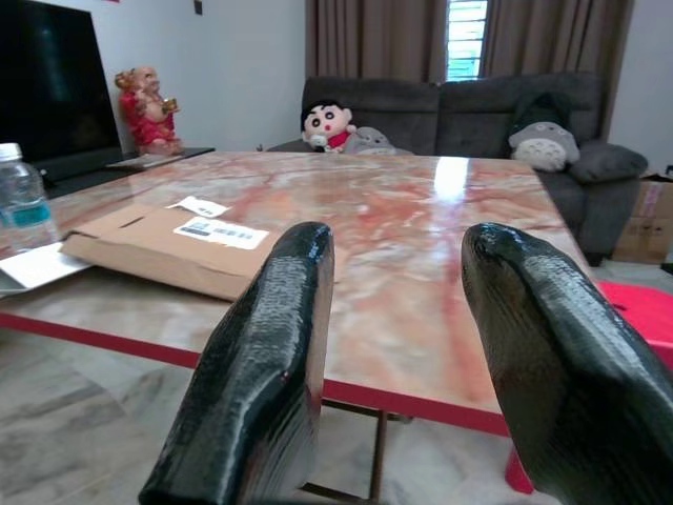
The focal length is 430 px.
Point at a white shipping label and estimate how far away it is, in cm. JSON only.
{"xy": [211, 230], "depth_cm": 48.5}
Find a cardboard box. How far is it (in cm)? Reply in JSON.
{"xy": [143, 241], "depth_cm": 43.4}
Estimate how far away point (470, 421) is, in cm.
26.4
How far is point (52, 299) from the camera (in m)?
0.407
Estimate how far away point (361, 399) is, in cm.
28.1
